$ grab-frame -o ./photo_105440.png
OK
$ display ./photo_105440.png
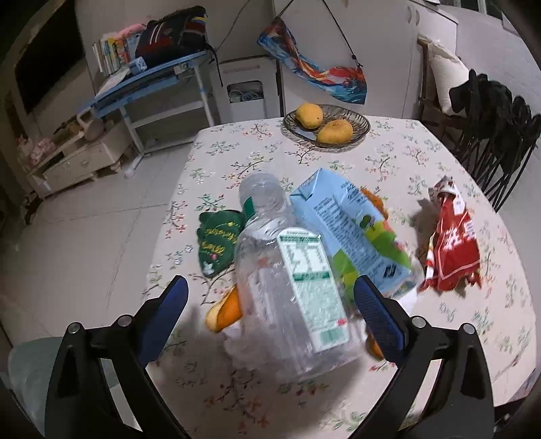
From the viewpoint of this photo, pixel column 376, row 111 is 105.4 cm away.
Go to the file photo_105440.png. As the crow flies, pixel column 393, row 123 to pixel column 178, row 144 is 131.1 cm.
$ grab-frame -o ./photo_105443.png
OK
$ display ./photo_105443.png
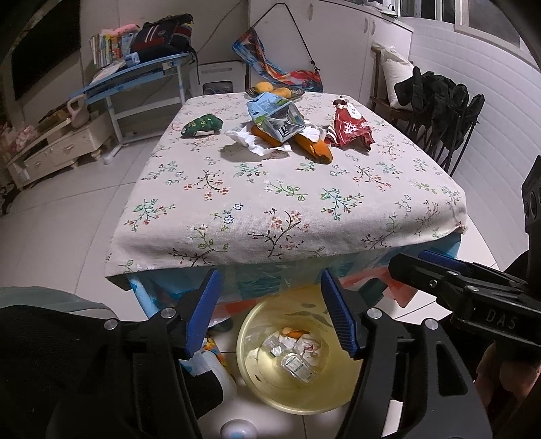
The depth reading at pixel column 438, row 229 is 23.5 cm.
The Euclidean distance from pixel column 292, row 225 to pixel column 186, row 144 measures 22.3 cm.
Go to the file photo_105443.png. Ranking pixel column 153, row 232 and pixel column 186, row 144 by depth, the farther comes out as pixel column 186, row 144.
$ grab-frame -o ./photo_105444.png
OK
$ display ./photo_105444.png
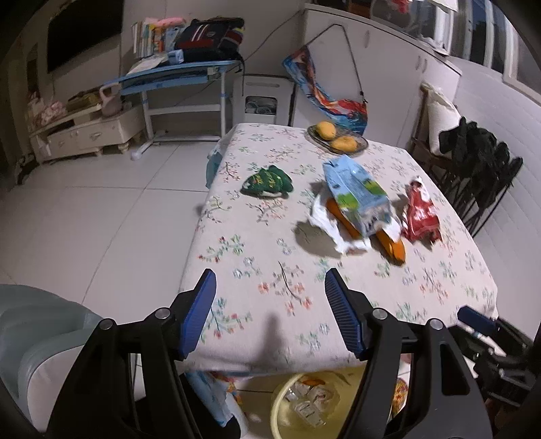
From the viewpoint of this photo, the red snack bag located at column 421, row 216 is 27.7 cm away.
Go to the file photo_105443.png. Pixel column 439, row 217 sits 22.0 cm from the camera.
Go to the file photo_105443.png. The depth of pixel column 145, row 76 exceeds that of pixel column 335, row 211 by 57.7 cm.
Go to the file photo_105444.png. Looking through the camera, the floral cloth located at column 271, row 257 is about 22.5 cm away.
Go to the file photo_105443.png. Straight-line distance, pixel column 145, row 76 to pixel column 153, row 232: 113.0 cm.
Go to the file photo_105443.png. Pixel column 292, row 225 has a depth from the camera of 19.1 cm.
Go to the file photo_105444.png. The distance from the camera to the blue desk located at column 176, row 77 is 82.2 cm.
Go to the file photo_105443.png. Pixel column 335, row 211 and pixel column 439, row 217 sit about 17.5 cm from each other.
